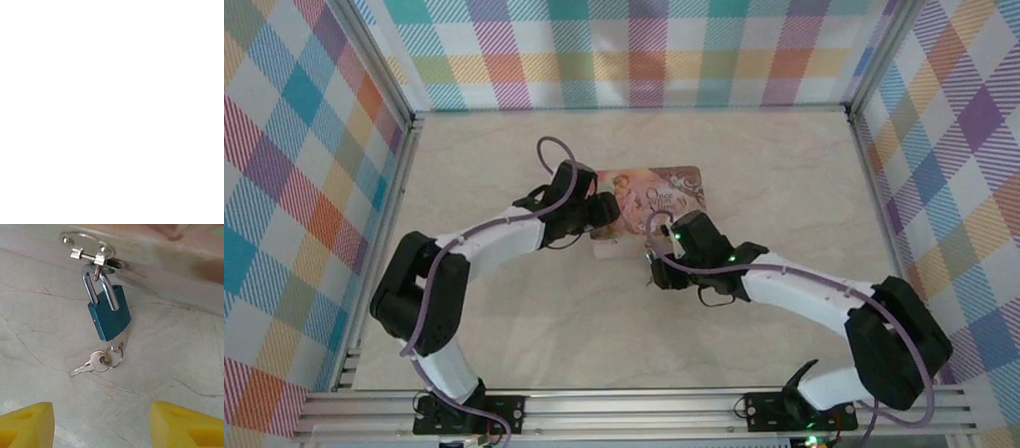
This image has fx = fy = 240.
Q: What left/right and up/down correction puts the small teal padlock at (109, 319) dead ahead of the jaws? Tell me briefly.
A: 5 mm right and 14 mm up, then it's aligned.
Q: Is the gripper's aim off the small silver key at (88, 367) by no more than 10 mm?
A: No.
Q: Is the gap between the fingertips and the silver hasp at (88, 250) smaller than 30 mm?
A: No.
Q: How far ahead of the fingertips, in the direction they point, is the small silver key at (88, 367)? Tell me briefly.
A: 66 mm ahead.
